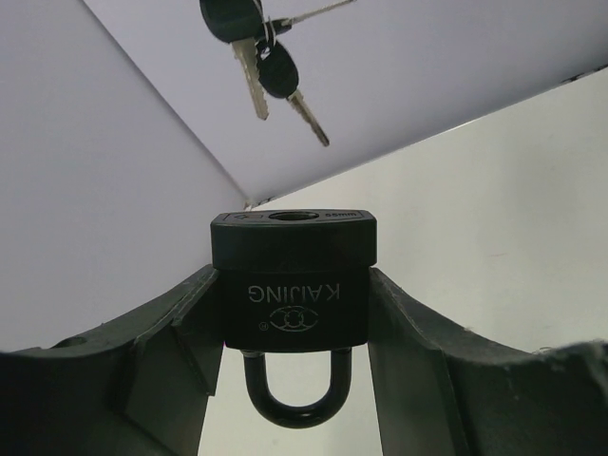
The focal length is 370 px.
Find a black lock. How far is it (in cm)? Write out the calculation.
Location: (294, 266)
Edge pixels: (220, 281), (368, 281)
Apparent size = 368 − 220 = 148 px
Physical size ≈ 4.9 cm
Depth = focal length × physical size ÷ apparent size = 370 × 4.9 ÷ 148 = 12.3 cm
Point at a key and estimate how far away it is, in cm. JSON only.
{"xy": [279, 78], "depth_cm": 18.3}
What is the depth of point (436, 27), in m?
0.578
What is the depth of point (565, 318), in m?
0.302
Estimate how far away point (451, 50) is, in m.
0.596
